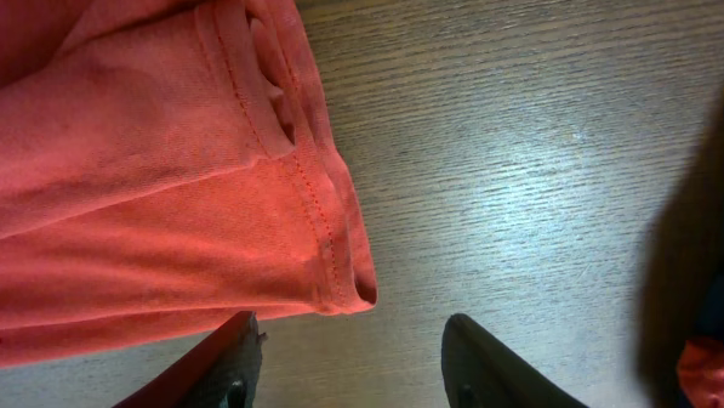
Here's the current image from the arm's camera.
Moving straight along its axis, the tool tip reaches the level of the orange-red cloth @ [164, 215] after 64mm.
Laterally, the orange-red cloth @ [164, 215] lies away from the gripper tips by 74mm left.
